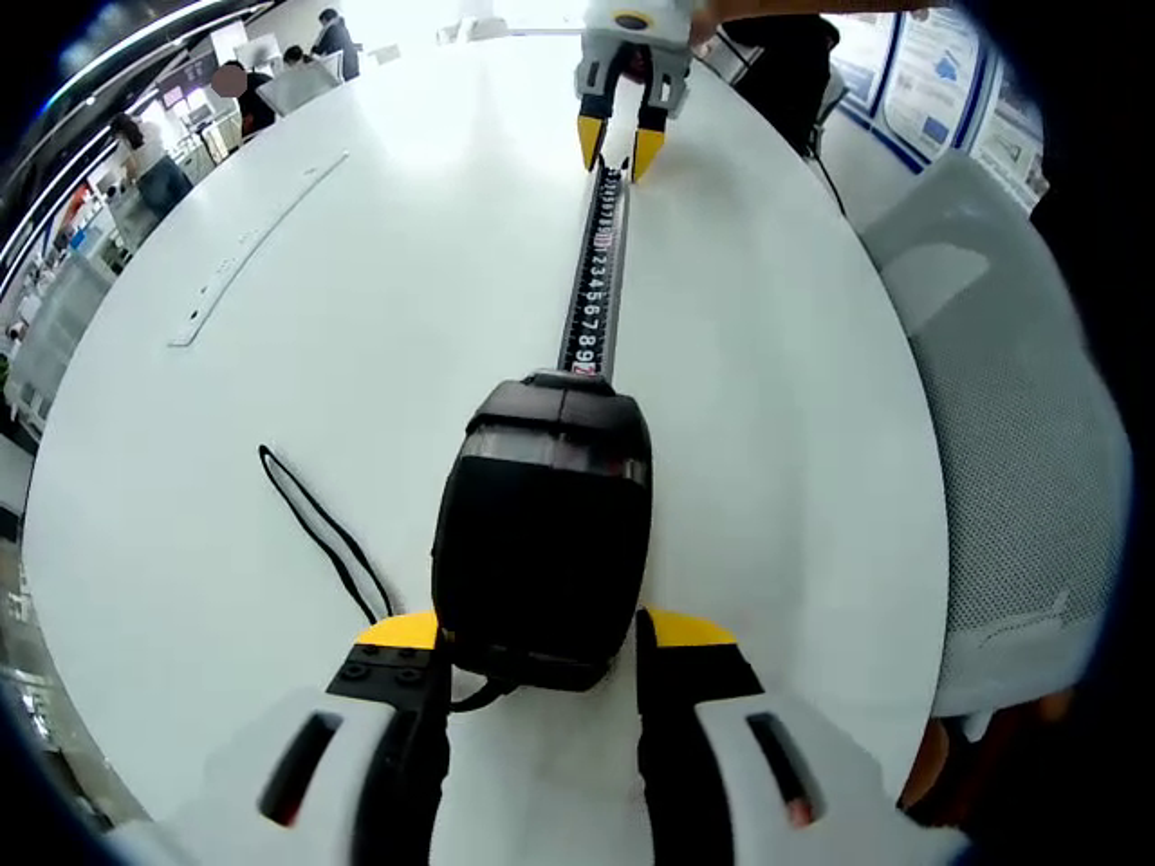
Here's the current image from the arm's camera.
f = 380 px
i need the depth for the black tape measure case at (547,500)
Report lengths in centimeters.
Roughly 6.9 centimeters.

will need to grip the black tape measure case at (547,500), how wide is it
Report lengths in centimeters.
4.0 centimeters, roughly.

